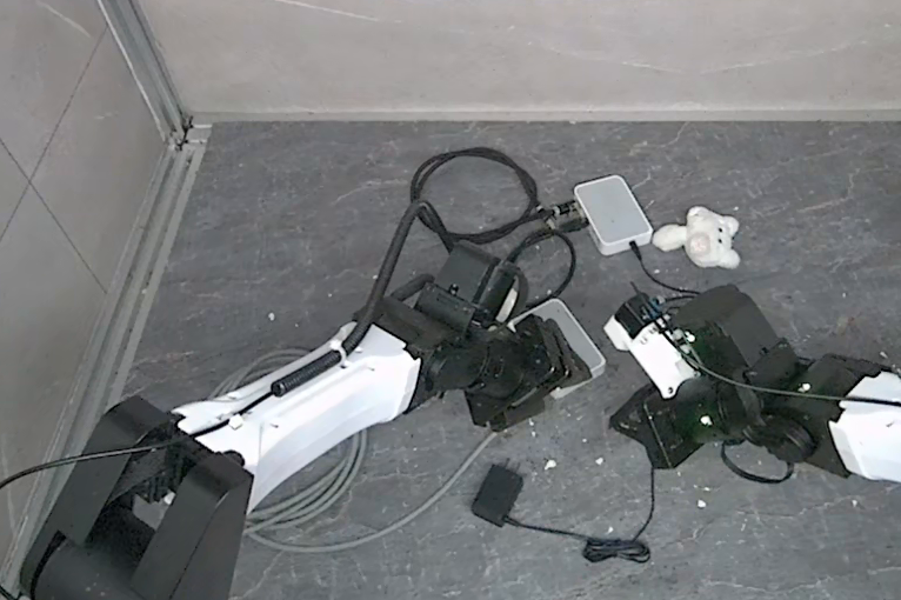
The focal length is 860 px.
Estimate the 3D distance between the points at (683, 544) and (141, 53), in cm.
91.4
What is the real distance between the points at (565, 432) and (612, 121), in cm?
47.7
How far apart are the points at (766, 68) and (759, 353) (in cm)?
62.6
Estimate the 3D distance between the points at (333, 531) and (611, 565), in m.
0.281
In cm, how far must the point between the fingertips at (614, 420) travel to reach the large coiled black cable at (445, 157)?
47.9
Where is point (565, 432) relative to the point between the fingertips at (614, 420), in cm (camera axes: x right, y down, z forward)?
-4.8, 3.3, 7.7
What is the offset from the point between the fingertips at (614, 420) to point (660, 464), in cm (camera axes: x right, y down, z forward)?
3.3, 1.2, -9.9
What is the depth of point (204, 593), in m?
0.463
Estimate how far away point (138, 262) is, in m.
1.133
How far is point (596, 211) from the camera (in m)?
1.108
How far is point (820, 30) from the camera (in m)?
1.160
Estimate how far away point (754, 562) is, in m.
0.846
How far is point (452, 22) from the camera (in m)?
1.155
